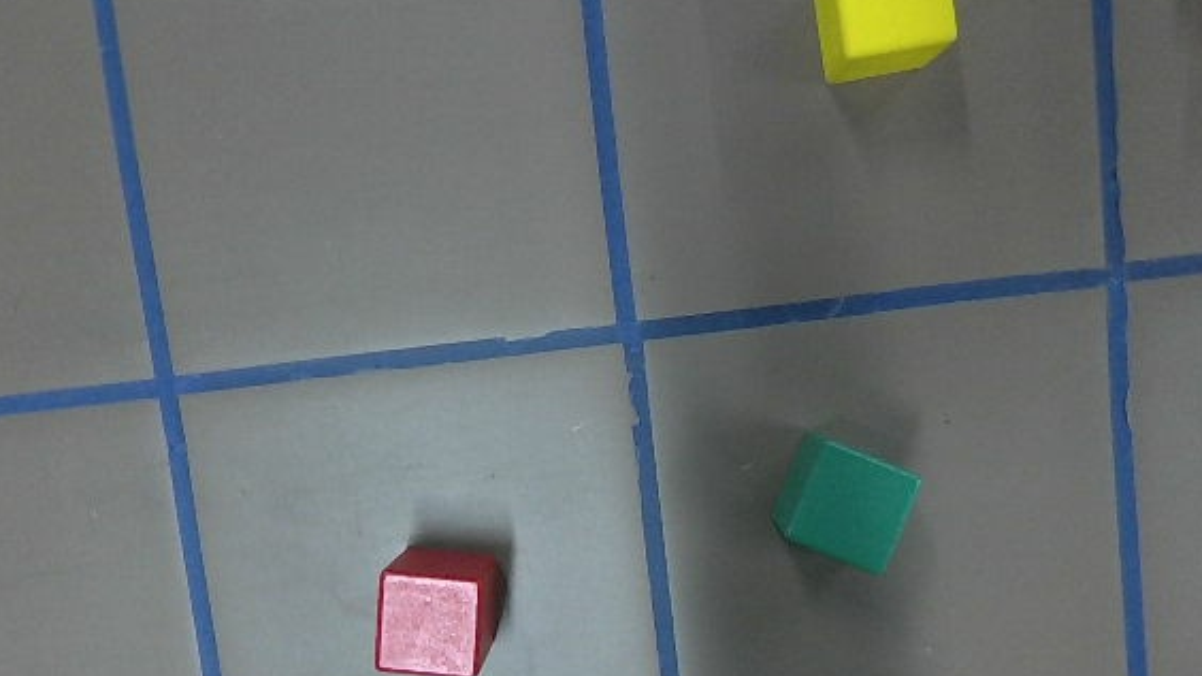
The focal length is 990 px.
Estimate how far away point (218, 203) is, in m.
0.491
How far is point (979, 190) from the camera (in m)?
0.482
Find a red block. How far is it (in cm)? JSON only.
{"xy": [437, 593], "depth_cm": 46.0}
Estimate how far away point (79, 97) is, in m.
0.487
